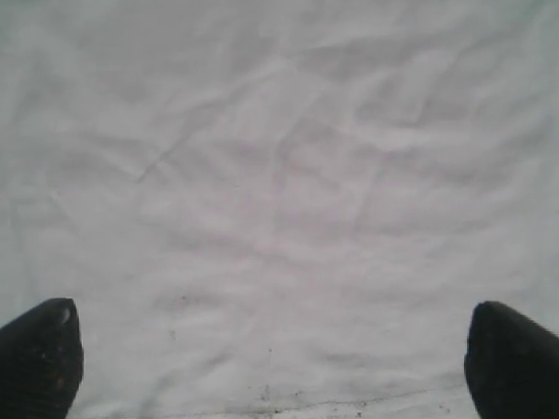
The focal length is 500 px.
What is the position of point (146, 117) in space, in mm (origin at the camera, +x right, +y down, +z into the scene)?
(-56, -39, 211)

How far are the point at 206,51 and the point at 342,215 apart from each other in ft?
0.299

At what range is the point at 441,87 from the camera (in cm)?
21.3

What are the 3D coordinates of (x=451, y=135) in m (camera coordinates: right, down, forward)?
(0.074, -0.032, 0.218)

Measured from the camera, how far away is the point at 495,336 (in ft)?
0.328

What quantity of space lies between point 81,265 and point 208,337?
0.219 ft

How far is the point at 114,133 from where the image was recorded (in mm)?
212

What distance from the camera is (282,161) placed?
21.8 centimetres

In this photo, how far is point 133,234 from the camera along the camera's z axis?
8.80 inches

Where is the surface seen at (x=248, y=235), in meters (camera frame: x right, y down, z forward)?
(-0.014, 0.012, 0.226)

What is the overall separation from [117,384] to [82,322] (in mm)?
153

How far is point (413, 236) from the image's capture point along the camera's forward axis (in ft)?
0.751

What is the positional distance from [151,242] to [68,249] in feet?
0.120

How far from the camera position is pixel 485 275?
0.770 ft

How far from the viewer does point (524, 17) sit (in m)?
0.207

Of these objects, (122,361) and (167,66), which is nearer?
(167,66)

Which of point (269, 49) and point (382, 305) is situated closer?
point (269, 49)

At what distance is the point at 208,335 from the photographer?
0.237m

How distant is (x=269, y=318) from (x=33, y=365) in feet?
0.505

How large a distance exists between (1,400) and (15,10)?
171 millimetres

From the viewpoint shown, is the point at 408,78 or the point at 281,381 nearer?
the point at 408,78
